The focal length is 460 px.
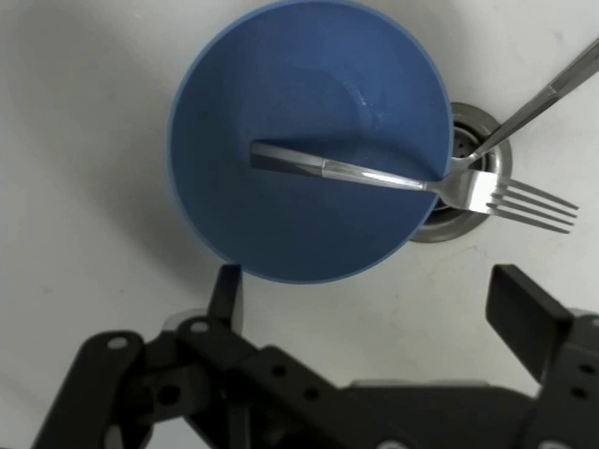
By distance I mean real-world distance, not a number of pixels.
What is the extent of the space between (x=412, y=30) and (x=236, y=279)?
0.794 ft

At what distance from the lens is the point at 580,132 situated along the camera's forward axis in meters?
0.347

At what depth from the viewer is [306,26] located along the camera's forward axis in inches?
10.61

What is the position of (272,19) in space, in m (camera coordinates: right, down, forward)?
(-0.015, -0.113, 0.253)

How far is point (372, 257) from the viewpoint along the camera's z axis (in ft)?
0.979

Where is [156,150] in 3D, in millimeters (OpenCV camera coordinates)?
(-99, -51, 313)

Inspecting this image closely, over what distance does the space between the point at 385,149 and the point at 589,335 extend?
0.745ft

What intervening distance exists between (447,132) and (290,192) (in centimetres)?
12.2

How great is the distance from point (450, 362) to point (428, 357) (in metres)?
0.022

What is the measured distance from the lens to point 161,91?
30.4 centimetres

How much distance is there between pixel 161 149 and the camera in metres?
0.314

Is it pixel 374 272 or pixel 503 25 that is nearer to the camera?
pixel 503 25

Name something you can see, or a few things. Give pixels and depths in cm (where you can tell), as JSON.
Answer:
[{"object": "blue bowl", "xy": [302, 103], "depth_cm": 32.1}, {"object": "sink", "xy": [35, 205]}, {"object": "fork", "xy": [389, 180], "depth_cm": 30.5}, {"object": "drain", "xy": [440, 234], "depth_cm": 37.7}]

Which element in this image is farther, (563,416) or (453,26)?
(453,26)

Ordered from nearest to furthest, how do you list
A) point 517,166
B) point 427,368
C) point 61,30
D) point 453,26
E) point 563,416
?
point 563,416
point 61,30
point 453,26
point 517,166
point 427,368

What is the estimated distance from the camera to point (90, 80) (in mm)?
287

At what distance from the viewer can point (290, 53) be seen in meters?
0.301

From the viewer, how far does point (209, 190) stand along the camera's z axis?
11.89 inches
